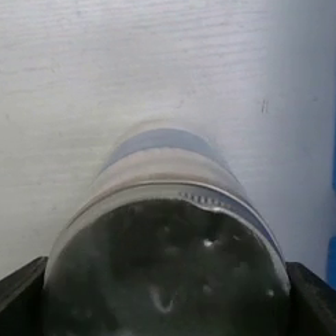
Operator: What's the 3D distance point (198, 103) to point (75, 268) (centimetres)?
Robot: I'd say 15.8 cm.
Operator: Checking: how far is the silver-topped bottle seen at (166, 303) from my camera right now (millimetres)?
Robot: Depth: 118 mm.
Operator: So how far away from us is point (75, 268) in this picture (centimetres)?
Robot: About 11.8 cm from the camera.
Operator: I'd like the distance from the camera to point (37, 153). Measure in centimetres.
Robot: It's about 26.0 cm away.
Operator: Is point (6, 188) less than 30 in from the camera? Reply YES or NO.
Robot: YES
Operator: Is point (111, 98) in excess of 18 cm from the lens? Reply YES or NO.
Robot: YES
